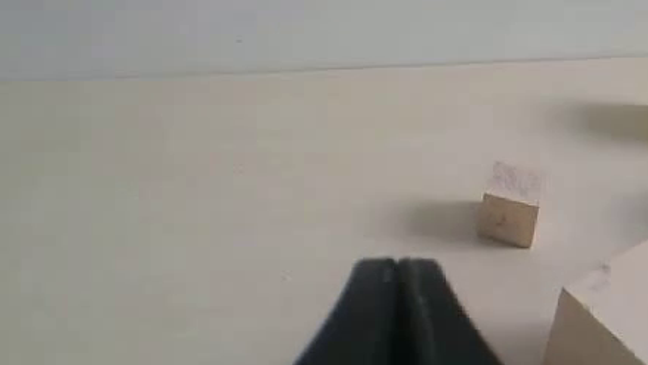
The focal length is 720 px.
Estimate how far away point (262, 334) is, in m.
0.448
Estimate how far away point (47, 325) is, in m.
0.448
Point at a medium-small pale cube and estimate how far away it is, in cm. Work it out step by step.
Location: (508, 212)
Edges: (502, 240), (520, 167)
Apparent span = √((520 - 502)² + (240 - 167)²) = 75 px
Physical span ≈ 5.4 cm
Depth = focal length · physical span / apparent span = 720 · 5.4 / 75 = 51.8 cm
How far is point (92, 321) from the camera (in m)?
0.451
